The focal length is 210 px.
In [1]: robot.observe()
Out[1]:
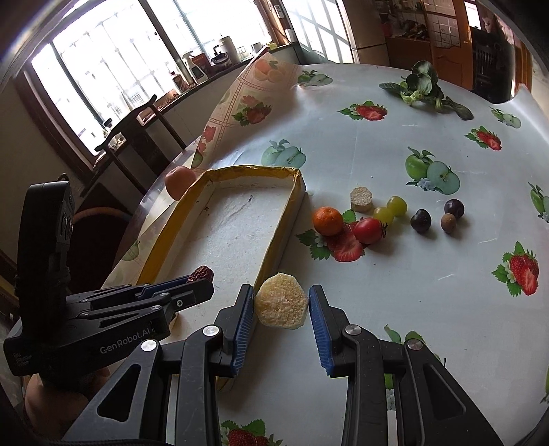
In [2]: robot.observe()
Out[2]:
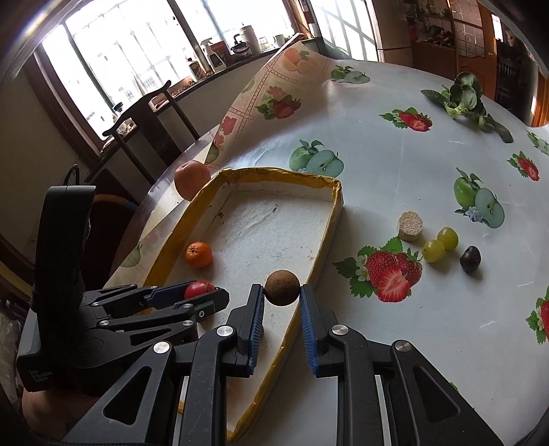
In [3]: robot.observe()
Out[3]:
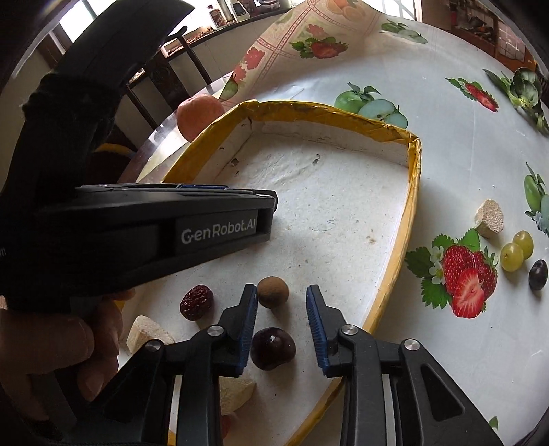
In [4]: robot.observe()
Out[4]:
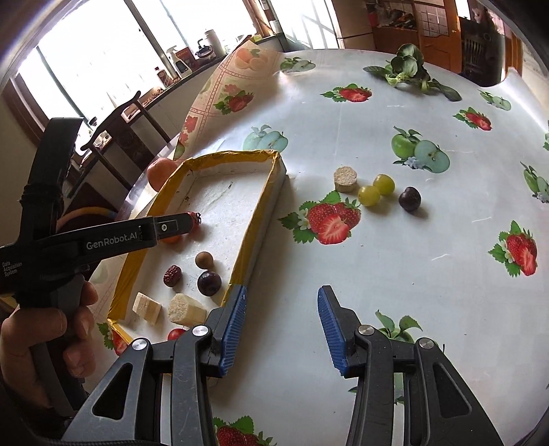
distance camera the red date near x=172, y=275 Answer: 0.242 m
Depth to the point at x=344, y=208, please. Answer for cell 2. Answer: 0.253 m
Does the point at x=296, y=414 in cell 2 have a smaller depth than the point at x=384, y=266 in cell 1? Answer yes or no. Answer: Yes
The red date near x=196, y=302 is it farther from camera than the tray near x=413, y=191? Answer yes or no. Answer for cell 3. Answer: Yes
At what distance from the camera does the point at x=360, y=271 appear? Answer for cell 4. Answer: 0.191 m
